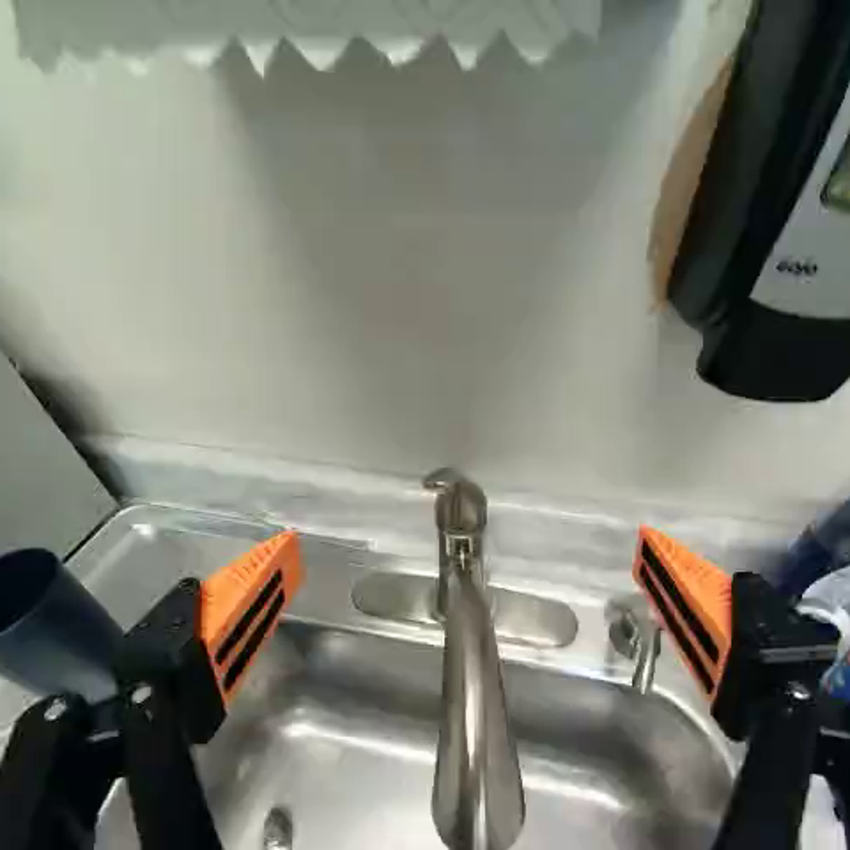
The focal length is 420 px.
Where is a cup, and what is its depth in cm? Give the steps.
Position in the image: (30, 625)
Opposite edges: (11, 680), (67, 569)
Span in pixels = sqrt((67 - 11)^2 + (680 - 569)^2) = 124 px
Physical span: about 9.4 cm
Distance from the camera = focal length * physical span / span in pixels = 420 * 9.4 / 124 = 31.8 cm
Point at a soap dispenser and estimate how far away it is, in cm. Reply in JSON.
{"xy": [838, 213], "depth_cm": 20.6}
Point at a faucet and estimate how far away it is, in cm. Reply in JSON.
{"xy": [477, 709], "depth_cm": 23.8}
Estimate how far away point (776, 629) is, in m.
0.11
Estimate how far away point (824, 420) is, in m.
0.39
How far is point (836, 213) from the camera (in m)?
0.21
